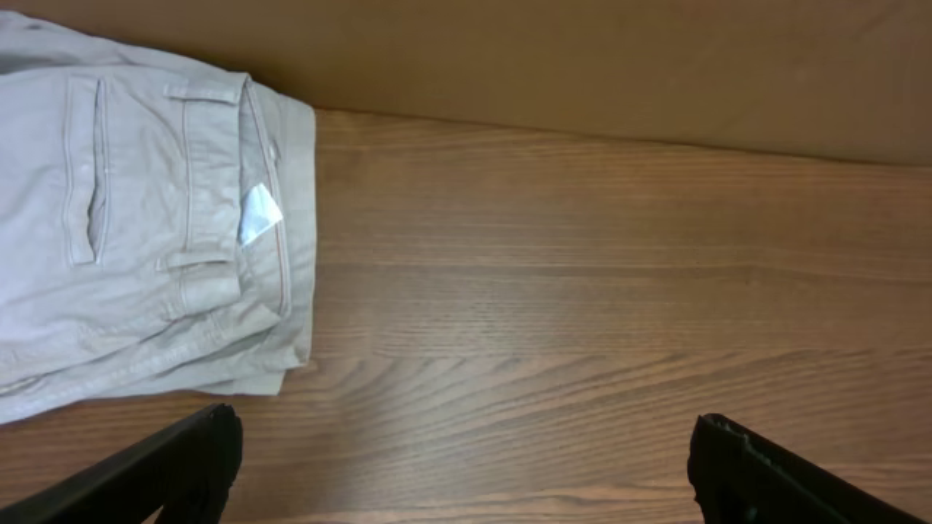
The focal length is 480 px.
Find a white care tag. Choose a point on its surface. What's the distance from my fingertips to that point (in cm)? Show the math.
Where the fingertips would meet: at (464, 431), depth ≈ 9.5 cm
White care tag: at (259, 208), depth ≈ 39.4 cm
Forward = object depth − fingertip depth = 39.4 − 9.5 = 29.9 cm
Right of the fingertips ≈ -17.4 cm
Down from the fingertips ≈ -8.0 cm
Straight-line distance = √(forward² + right² + down²) = √(29.9² + (-17.4)² + (-8.0)²) = 35.5 cm
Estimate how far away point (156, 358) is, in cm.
33.7
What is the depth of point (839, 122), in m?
0.558
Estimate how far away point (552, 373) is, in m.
0.463
